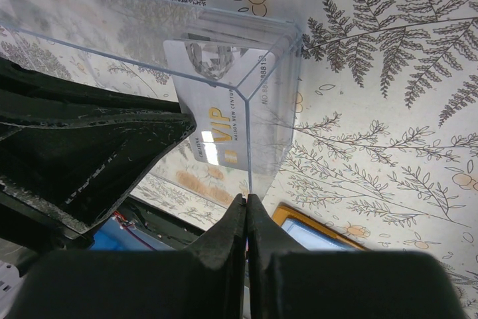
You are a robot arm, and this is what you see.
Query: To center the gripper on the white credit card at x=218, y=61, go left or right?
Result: left
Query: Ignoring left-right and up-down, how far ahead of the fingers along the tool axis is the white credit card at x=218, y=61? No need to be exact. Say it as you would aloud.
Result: four centimetres
